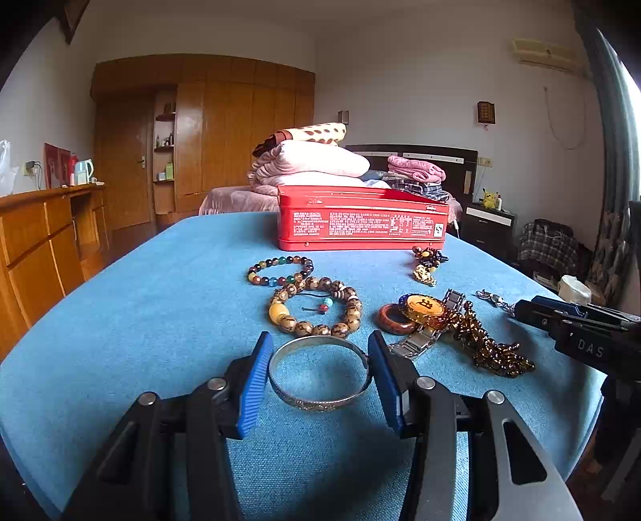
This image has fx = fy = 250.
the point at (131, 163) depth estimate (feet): 8.5
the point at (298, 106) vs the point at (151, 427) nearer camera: point at (151, 427)
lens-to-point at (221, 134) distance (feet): 9.5
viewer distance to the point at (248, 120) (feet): 10.0
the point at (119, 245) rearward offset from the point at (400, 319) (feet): 6.0
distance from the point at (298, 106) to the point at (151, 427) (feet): 14.5
